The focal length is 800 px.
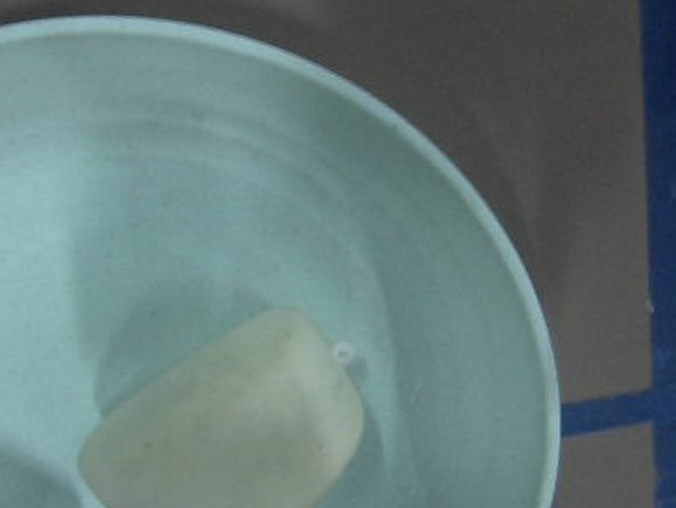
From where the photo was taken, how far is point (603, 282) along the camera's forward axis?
0.690 feet

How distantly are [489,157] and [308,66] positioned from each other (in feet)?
0.19

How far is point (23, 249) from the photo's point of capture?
18.6 centimetres

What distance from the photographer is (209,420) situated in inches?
6.96

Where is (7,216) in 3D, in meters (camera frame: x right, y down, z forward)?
(-0.077, -0.009, 0.184)

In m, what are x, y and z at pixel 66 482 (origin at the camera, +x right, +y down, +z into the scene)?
(-0.071, 0.060, 0.204)

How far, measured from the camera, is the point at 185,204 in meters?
0.19

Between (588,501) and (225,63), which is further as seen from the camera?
(588,501)

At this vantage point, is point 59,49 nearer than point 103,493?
Yes

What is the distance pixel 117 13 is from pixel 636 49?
0.395ft

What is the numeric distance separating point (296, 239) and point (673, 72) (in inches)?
3.84

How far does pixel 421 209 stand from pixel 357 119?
27 mm

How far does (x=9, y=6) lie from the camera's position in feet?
0.57

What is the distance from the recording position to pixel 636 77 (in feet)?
0.64

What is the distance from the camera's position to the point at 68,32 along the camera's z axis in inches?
6.05

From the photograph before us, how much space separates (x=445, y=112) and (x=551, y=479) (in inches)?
3.53

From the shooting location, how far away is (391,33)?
186mm

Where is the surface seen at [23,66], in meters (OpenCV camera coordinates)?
(-0.064, -0.038, 0.161)

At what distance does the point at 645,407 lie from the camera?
222 millimetres

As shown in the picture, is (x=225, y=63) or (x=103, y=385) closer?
(x=225, y=63)

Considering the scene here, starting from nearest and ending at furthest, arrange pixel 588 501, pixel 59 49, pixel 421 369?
pixel 59 49 < pixel 421 369 < pixel 588 501

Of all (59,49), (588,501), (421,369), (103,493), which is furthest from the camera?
(588,501)

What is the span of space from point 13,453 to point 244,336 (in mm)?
69
